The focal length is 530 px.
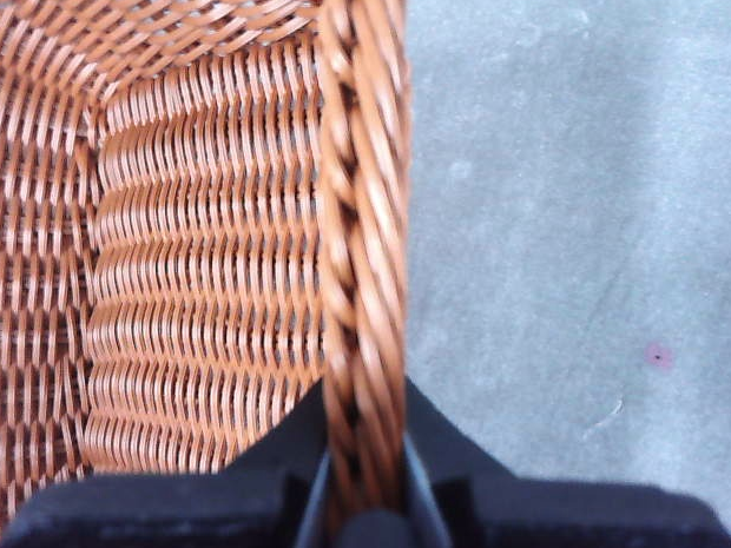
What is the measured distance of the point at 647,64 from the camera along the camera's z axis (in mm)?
262

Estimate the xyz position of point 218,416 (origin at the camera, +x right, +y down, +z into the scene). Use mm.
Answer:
(-53, 52, 194)

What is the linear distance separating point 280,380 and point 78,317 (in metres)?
0.117

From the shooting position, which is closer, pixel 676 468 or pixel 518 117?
pixel 676 468

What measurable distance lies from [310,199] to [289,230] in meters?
0.013

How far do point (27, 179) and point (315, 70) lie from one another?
0.136 m

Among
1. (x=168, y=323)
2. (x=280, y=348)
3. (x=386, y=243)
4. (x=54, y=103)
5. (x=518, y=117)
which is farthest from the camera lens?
(x=518, y=117)

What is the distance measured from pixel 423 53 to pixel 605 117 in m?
0.104

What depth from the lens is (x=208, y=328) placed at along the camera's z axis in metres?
0.201

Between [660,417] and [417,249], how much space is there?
0.129 m

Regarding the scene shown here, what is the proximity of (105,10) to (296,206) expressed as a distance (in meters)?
0.105

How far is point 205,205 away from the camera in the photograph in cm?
20.7

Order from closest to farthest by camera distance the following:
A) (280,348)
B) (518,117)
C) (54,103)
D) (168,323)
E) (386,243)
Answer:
1. (386,243)
2. (280,348)
3. (168,323)
4. (54,103)
5. (518,117)

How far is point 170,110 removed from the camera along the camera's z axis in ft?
0.727

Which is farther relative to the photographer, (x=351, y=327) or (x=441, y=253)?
(x=441, y=253)

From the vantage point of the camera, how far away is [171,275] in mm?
213

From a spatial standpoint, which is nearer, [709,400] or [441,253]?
[709,400]

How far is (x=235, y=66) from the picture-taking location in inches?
8.03

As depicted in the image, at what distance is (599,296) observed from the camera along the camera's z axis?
23.9 centimetres

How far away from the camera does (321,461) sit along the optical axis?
83 millimetres

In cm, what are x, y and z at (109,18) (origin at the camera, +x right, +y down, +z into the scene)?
(-9.6, -9.6, 20.1)

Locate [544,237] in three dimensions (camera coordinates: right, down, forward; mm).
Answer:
(85, -17, 253)

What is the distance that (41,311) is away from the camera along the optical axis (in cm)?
23.1
